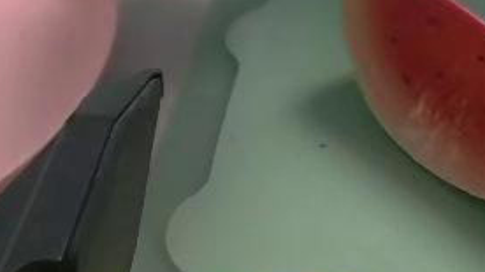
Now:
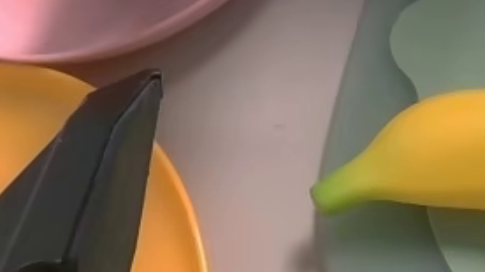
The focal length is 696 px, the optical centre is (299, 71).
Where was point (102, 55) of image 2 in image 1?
out of view
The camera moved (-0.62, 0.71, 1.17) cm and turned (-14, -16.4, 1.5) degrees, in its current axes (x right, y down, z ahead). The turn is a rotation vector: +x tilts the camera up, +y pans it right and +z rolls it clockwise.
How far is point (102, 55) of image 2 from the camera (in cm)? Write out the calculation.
Match in image 1: out of view, so can't triangulate
Depth ≈ 25.7 cm
